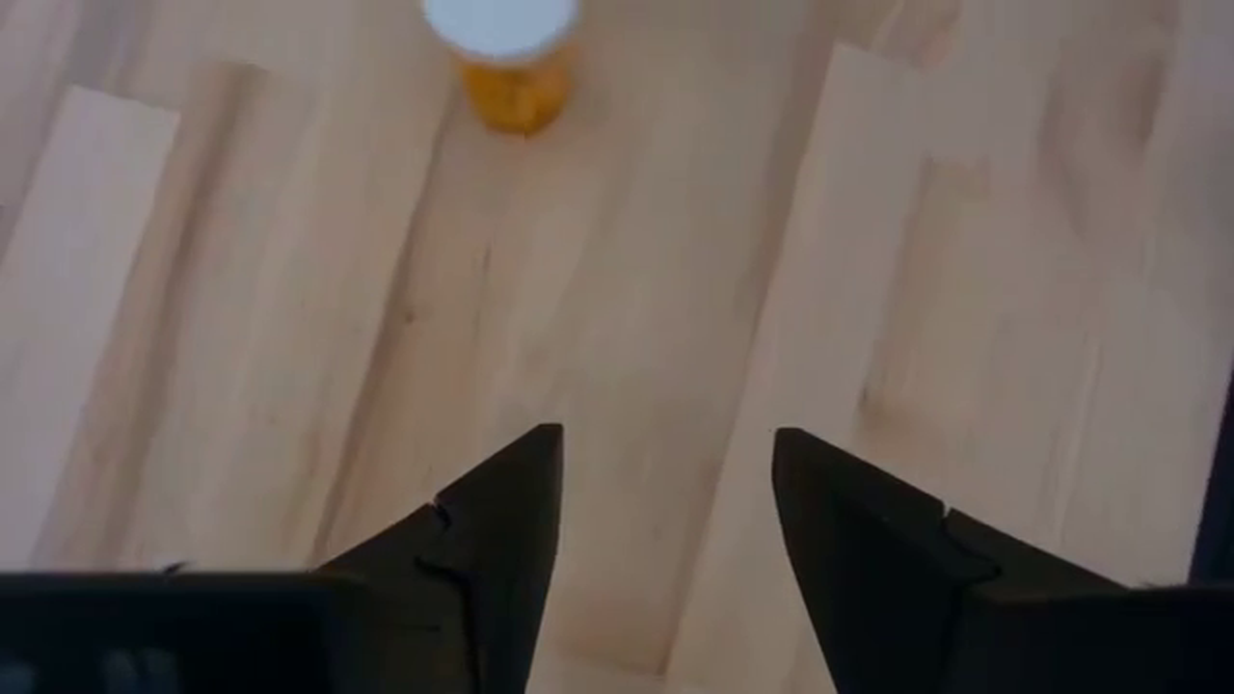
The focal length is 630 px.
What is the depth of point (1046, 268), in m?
0.253
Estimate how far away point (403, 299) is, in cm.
23.3
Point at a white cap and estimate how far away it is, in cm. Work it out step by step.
Pixel: (504, 31)
Edges: (436, 32), (569, 32)
Apparent size = 569 - 436 = 133 px
Actual size ≈ 3.7 cm
Depth = focal length × actual size / apparent size = 630 × 3.7 / 133 = 17.5 cm
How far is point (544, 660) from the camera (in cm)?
23.1
